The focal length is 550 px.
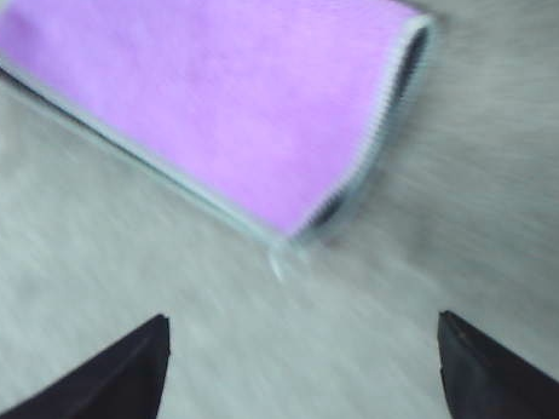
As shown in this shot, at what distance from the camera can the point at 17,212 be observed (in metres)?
0.315

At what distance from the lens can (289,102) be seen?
0.788ft

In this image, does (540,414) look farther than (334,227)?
No

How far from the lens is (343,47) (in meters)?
0.222

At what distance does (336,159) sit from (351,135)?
0.011 m

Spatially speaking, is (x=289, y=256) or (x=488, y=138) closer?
(x=488, y=138)

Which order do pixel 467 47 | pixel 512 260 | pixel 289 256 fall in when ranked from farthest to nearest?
pixel 289 256 > pixel 467 47 > pixel 512 260

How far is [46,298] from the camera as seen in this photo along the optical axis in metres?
0.294

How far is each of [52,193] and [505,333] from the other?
239 mm

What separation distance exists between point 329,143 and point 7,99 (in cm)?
21.8

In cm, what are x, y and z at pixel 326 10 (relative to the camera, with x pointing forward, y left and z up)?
(22.9, -2.0, 8.4)

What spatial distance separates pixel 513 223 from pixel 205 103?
0.149 meters

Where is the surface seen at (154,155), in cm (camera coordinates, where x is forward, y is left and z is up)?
(26.8, 6.1, 2.6)

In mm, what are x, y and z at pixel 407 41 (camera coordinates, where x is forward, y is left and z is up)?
(207, -49, 64)

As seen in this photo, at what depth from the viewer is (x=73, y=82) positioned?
298mm

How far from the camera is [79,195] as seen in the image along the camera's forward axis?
296mm

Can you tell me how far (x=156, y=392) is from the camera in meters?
0.116

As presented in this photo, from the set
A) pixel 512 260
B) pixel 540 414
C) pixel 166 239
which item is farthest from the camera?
pixel 166 239

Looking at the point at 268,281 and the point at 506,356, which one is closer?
the point at 506,356

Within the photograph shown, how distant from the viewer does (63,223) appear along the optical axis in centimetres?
29.7

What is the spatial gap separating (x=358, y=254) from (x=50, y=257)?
0.568 feet

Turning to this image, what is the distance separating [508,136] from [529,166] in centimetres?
1.4

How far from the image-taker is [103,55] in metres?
0.294
